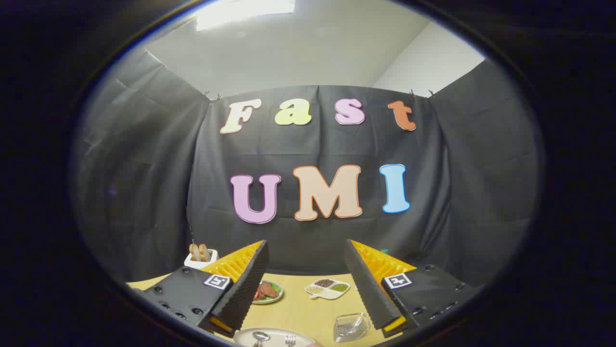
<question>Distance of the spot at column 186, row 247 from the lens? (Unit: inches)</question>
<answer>28.3 in</answer>
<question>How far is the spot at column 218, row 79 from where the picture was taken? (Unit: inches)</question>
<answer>58.4 in</answer>
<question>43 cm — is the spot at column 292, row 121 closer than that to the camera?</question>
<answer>No</answer>
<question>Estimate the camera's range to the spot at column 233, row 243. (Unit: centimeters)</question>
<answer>77.0 cm</answer>
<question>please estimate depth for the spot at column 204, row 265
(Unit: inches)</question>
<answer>15.4 in</answer>
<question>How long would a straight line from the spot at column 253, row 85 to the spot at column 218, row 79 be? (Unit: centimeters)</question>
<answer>55.4 cm</answer>
